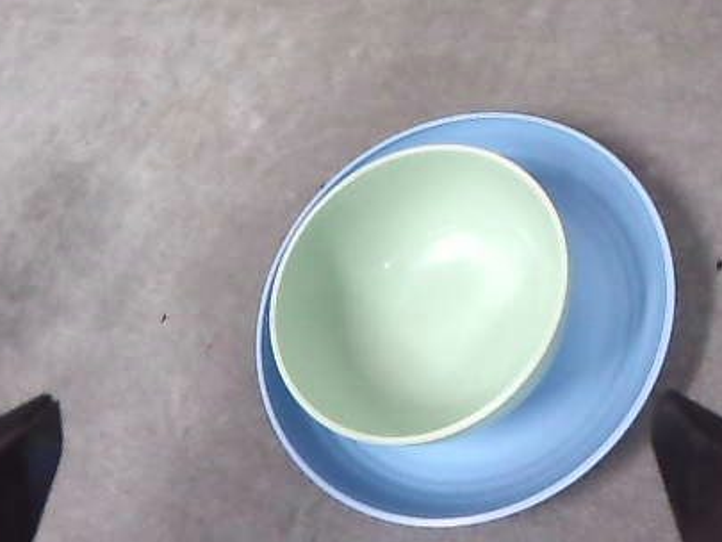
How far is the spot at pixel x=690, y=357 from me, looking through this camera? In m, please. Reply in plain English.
Looks like 0.335 metres.

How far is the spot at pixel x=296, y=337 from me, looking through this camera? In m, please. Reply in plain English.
Looks like 0.368 metres.

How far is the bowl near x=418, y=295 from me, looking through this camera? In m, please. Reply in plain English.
Looks like 0.398 metres.

